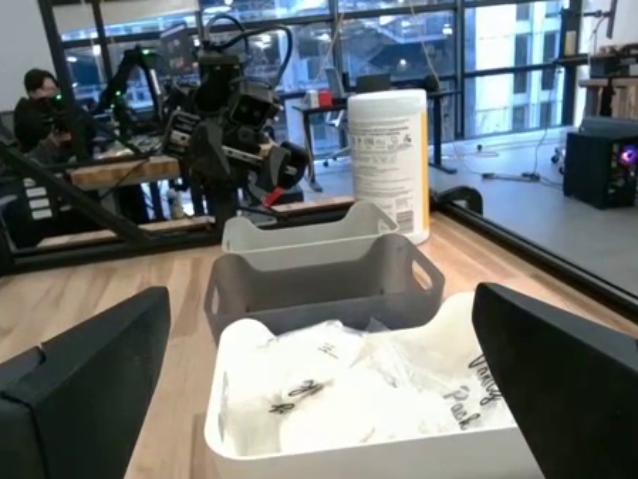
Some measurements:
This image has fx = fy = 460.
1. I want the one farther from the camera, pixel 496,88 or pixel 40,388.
pixel 496,88
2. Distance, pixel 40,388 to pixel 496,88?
about 17.0 ft
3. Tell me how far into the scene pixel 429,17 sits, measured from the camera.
about 14.1 ft
